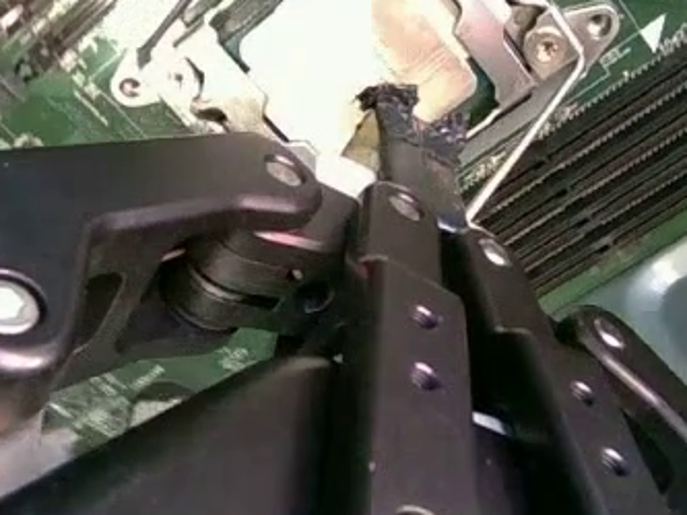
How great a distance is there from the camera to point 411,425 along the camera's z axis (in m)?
0.076

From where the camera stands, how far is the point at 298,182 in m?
0.113

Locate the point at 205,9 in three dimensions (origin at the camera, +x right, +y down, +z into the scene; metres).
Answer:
(-0.031, -0.055, 0.178)

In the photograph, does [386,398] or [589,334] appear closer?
[386,398]

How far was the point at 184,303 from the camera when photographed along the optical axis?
0.356ft

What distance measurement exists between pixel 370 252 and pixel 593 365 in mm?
31

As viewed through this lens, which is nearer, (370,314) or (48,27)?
(370,314)

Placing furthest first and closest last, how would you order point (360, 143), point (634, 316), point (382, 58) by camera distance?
point (634, 316) > point (382, 58) > point (360, 143)

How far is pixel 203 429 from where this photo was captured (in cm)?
7.4

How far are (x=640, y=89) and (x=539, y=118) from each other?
0.085ft

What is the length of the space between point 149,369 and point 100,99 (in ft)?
0.275

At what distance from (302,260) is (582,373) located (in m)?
0.039

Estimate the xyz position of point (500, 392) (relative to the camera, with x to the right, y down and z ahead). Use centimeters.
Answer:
(1.9, 1.6, 10.0)

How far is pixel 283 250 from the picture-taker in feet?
0.361

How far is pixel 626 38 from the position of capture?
7.25 inches

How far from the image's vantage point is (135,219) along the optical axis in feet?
0.291

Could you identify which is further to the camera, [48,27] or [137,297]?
[48,27]

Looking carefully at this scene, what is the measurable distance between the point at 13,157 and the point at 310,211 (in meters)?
0.040

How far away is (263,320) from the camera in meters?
0.113

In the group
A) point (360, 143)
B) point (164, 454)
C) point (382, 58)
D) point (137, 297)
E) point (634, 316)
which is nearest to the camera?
point (164, 454)

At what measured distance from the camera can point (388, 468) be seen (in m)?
0.069

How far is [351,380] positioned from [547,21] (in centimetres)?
12.3

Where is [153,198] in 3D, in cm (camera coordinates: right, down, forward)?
(-2.1, -0.7, 9.2)
